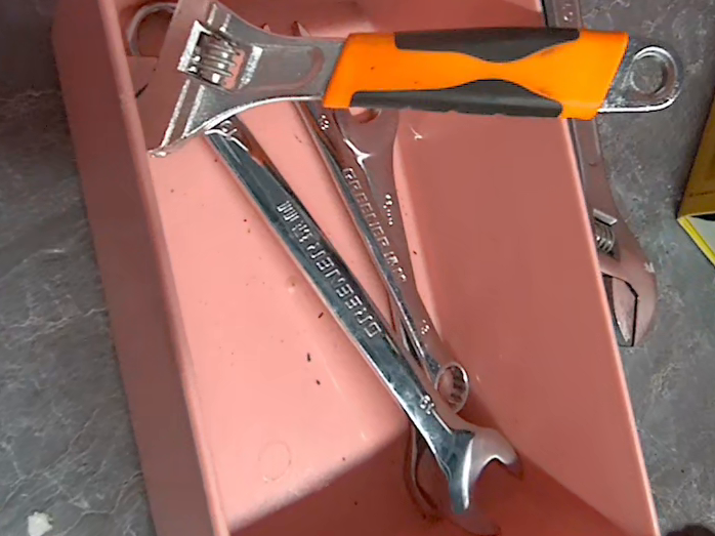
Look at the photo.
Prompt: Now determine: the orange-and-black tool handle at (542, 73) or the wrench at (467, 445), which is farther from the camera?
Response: the wrench

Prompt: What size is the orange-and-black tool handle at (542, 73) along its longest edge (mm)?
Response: 94 millimeters

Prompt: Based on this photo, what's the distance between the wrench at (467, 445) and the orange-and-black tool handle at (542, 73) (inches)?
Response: 5.4 inches

